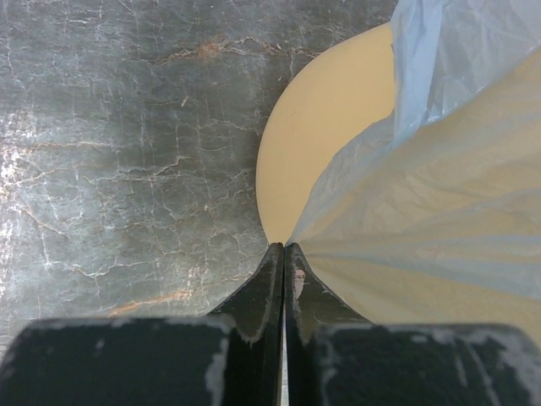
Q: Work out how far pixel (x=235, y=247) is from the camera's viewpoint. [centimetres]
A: Depth: 27.4 cm.
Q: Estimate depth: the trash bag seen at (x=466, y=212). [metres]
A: About 0.245 m from the camera.
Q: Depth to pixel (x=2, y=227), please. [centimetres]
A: It's 20.8 cm away.
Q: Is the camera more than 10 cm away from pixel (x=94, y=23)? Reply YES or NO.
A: YES.
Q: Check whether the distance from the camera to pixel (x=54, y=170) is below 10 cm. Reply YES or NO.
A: NO.
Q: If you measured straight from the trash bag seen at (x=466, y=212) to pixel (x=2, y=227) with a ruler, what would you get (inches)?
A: Best guess: 11.3 in.
